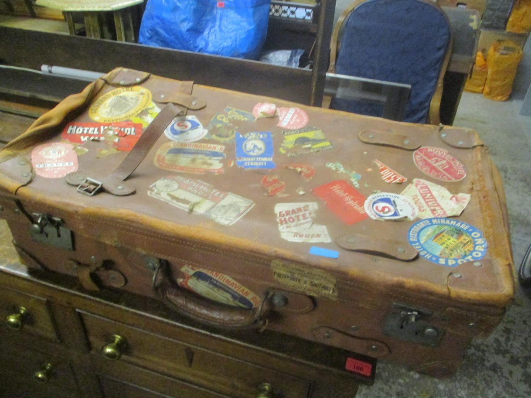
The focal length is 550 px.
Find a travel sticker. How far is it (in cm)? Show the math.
Pixel: (200, 199)
Edges: (150, 185), (248, 211)
Apparent span = sqrt((248 - 150)^2 + (211 - 185)^2) = 101 px
Actual span ≈ 14.2 cm
Distance = focal length * actual span / apparent span = 550 * 14.2 / 101 = 77.3 cm
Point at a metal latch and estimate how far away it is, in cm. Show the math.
Pixel: (411, 326)
Edges: (387, 316), (440, 337)
Apparent span = sqrt((440 - 387)^2 + (337 - 316)^2) = 57 px
Actual span ≈ 7.4 cm
Distance = focal length * actual span / apparent span = 550 * 7.4 / 57 = 71.4 cm
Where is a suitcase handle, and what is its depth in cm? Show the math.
Pixel: (210, 307)
Edges: (155, 288), (265, 324)
Apparent span = sqrt((265 - 155)^2 + (324 - 288)^2) = 116 px
Actual span ≈ 16.4 cm
Distance = focal length * actual span / apparent span = 550 * 16.4 / 116 = 77.8 cm
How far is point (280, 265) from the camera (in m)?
0.712
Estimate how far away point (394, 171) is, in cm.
83.5
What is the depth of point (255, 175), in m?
0.825
